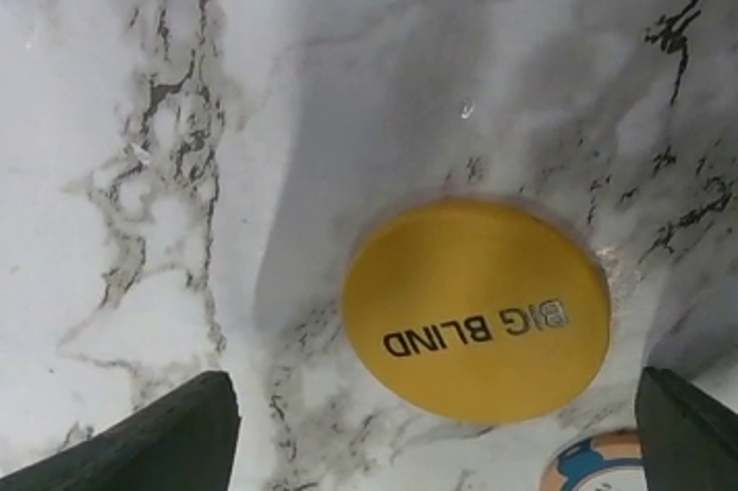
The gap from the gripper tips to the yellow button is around 0.02 metres.
